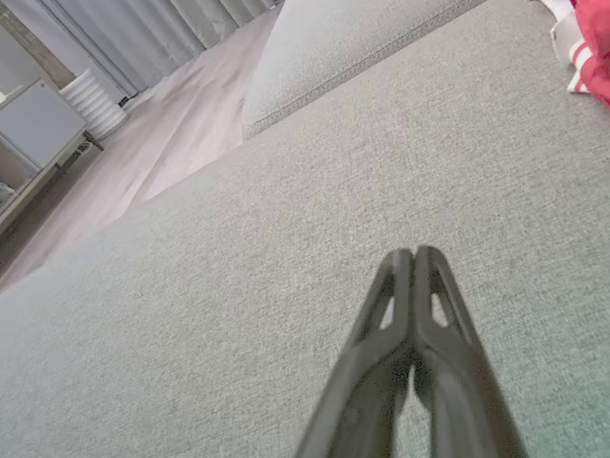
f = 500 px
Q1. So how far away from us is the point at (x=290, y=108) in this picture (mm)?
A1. ~644 mm.

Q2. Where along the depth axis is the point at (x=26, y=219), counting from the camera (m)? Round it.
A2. ~3.03 m.

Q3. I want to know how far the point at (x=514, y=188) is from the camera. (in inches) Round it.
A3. ~8 in.

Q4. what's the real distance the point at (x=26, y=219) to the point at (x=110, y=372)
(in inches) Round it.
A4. ~120 in.

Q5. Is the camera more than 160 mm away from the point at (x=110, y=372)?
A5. Yes.

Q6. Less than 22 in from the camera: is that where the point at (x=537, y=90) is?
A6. Yes.

